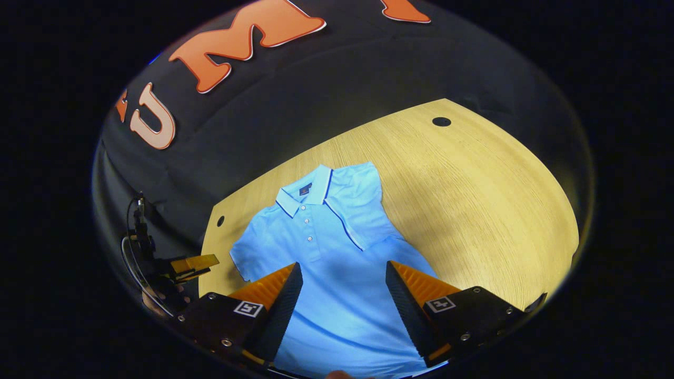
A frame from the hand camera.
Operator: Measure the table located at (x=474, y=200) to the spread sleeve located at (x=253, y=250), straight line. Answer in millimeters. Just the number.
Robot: 475
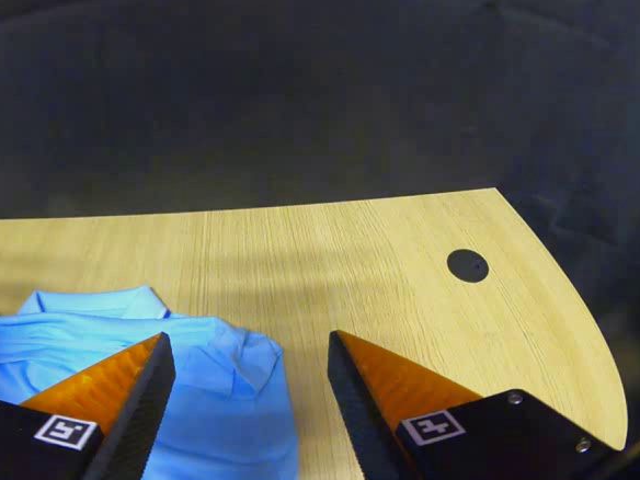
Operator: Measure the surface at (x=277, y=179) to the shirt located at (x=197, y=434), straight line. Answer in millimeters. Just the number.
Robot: 298
